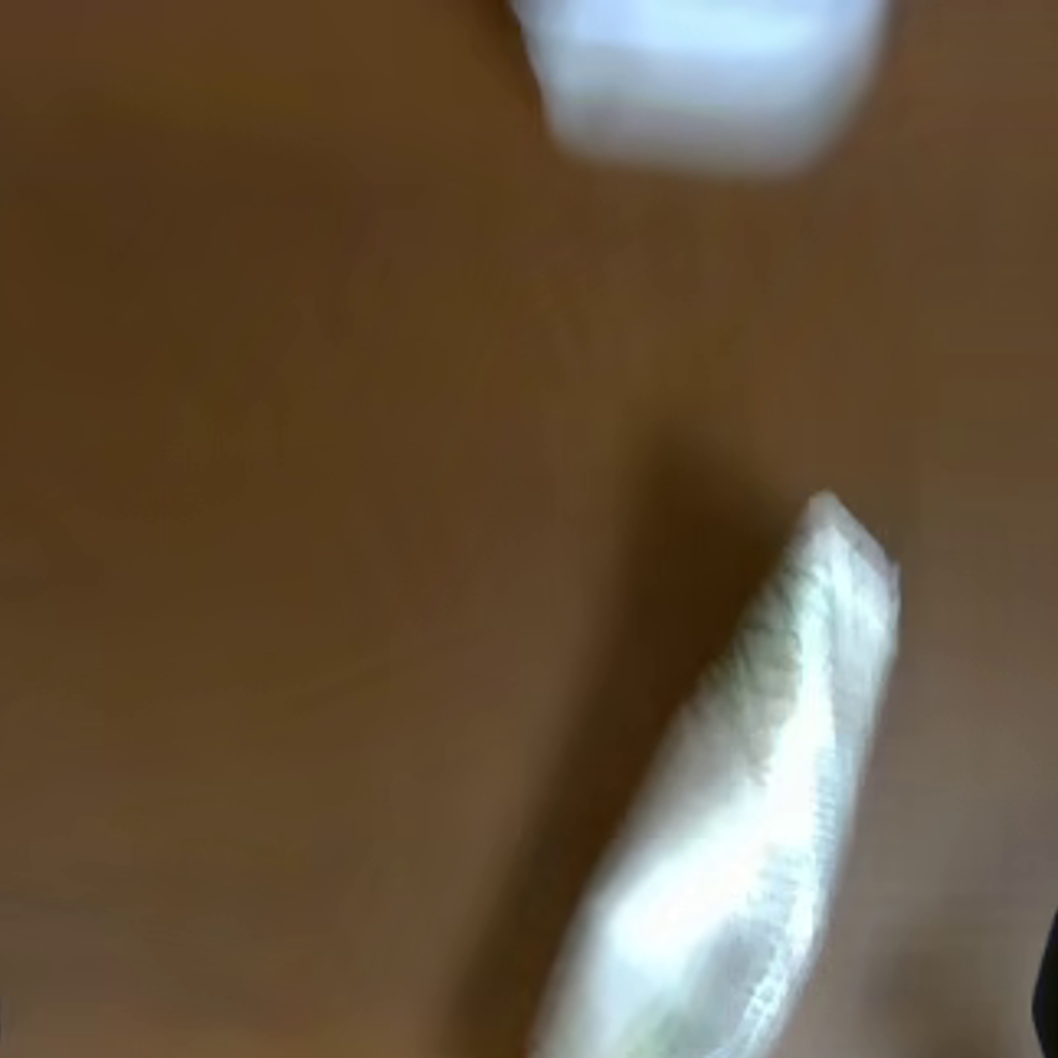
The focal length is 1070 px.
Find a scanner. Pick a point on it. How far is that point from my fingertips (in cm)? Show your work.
Where the fingertips would meet: at (515, 967), depth ≈ 9.5 cm
Scanner: at (692, 67), depth ≈ 31.3 cm
Forward = object depth − fingertip depth = 31.3 − 9.5 = 21.8 cm
Right of the fingertips ≈ 5.0 cm
Down from the fingertips ≈ -18.9 cm
Distance = √(forward² + right² + down²) = √(21.8² + 5.0² + (-18.9)²) = 29.3 cm
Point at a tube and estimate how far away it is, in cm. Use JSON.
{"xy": [735, 856], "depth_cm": 29.4}
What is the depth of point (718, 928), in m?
0.29
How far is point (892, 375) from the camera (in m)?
0.33
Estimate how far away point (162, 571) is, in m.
0.30
